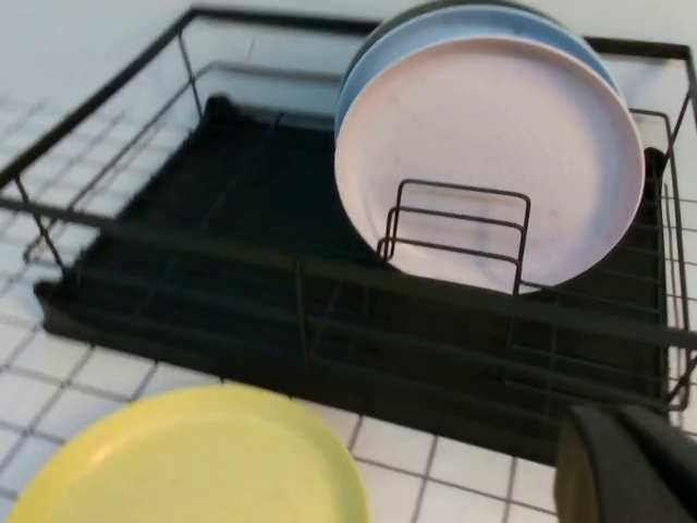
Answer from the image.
Q1. Say whether the rack located at 219,251 sits closer to the lens than the spot at pixel 60,321 does.
A1. Yes.

Q2. between the spot at pixel 682,45 and the spot at pixel 135,177 which is further from camera
A2. The spot at pixel 135,177 is further.

Q3. How far is the spot at pixel 660,233 from where the picture was taken (cm)?
A3. Approximately 55.2 cm.

Q4. Assess if the spot at pixel 296,179 is at a larger distance from the camera than the spot at pixel 428,96.
A4. Yes.

Q5. Depth reading at the spot at pixel 259,92 (cm)?
A5. Roughly 67.7 cm from the viewpoint.

